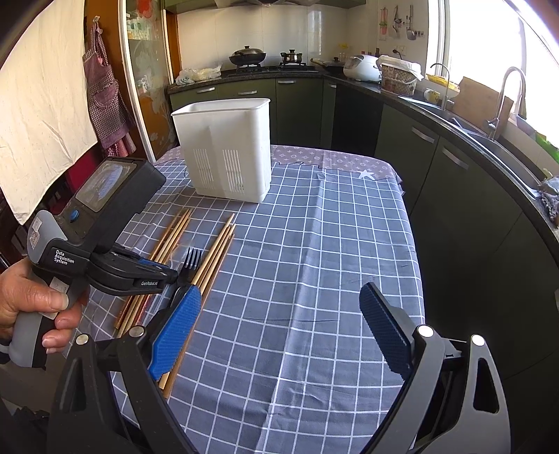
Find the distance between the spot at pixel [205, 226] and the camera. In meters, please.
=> 0.317 m
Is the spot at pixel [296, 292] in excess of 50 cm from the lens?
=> no
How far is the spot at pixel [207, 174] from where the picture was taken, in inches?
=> 13.0 in
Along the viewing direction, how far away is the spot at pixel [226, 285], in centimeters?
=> 24.7 cm
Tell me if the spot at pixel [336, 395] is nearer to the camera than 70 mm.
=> no
